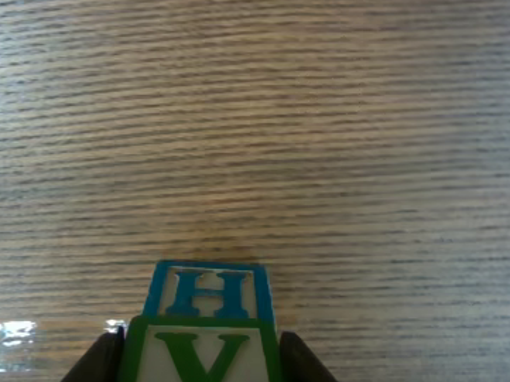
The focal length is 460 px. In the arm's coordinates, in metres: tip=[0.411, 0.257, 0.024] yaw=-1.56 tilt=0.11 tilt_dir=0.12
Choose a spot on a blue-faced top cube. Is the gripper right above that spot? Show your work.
Blue-faced top cube: at (199, 289)
Spot straight below the gripper: (199, 355)
Offset right in the picture ≈ -0.001 m
Offset up in the picture ≈ 0.006 m
Picture right, in the arm's axes = (cos(yaw), sin(yaw)) = (cos(-1.56), sin(-1.56)) = (0.011, -1.000)
Picture up, in the arm's axes = (-sin(yaw), cos(yaw)) = (1.000, 0.011)
Move = offset right × picture right + offset up × picture up = -0.001 × (0.011, -1.000) + 0.006 × (1.000, 0.011) = (0.006, 0.001) m
Goal = tip + move = (0.411, 0.257) + (0.006, 0.001) = (0.417, 0.258) m
Distance to move = √(0.006² + 0.001²) = 0.006 m
Lined up (within 0.02 m)? 0.006 < 0.02, so yes
